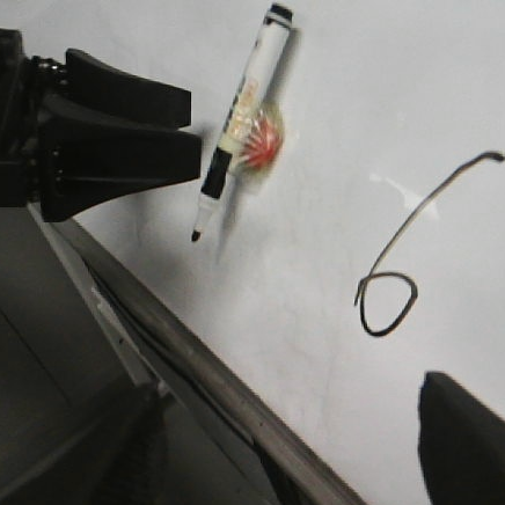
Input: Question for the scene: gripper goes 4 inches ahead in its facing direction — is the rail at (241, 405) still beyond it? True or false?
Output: True.
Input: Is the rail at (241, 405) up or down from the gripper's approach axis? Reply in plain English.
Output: To aim directly at the rail at (241, 405), the end effector must shift, in its own frame, down.
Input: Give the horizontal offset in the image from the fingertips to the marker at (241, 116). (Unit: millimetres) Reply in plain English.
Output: With respect to the gripper tips, the lateral displacement of the marker at (241, 116) is 25 millimetres left.
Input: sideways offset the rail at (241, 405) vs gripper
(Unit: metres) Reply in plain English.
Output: Seen from the wrist camera, the rail at (241, 405) is offset from the fingertips by 0.027 metres left.
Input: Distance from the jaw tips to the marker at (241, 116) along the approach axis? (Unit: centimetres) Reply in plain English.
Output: Ignoring sideways offset, the marker at (241, 116) is ahead of the fingertips along the tool axis by 23.1 centimetres.
